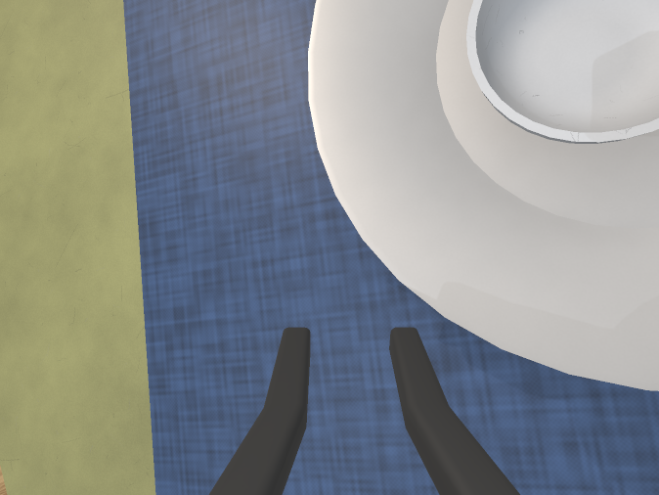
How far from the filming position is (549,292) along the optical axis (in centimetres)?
14.7

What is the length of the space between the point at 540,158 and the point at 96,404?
0.253 metres

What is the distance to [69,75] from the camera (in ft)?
0.843

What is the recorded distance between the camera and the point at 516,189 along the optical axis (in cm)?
16.1

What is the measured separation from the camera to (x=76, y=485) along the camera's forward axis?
0.762 feet

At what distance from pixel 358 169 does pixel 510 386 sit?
0.104 metres

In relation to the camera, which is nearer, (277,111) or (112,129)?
(277,111)

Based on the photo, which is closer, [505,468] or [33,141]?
[505,468]

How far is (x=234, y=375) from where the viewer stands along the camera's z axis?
0.662 feet

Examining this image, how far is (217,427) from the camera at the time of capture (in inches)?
7.98

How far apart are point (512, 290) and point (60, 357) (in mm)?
247

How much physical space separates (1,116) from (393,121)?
0.880 feet

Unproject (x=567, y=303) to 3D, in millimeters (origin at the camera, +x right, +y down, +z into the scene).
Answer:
(83, 19, 145)

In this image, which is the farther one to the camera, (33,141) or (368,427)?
(33,141)

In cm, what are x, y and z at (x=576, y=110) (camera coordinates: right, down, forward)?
(9.1, -5.0, 15.2)

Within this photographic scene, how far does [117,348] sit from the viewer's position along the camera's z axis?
22.9 centimetres

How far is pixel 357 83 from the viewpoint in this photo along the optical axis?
0.577 feet
